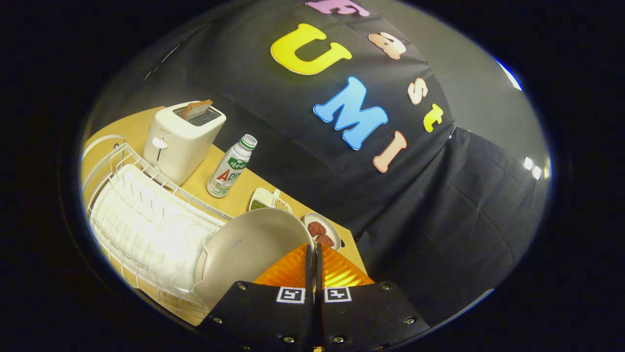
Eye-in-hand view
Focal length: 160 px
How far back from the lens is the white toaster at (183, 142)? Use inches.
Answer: Relative to the camera, the white toaster at (183, 142) sits at a depth of 7.9 in.
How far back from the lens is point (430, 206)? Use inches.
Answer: Relative to the camera, point (430, 206) sits at a depth of 35.7 in.
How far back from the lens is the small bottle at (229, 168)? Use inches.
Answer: Relative to the camera, the small bottle at (229, 168) sits at a depth of 12.2 in.
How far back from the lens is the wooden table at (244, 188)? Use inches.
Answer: Relative to the camera, the wooden table at (244, 188) sits at a depth of 18.6 in.
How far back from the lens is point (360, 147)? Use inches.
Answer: Relative to the camera, point (360, 147) sits at a depth of 32.2 in.
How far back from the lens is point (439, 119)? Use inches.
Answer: Relative to the camera, point (439, 119) sits at a depth of 32.8 in.
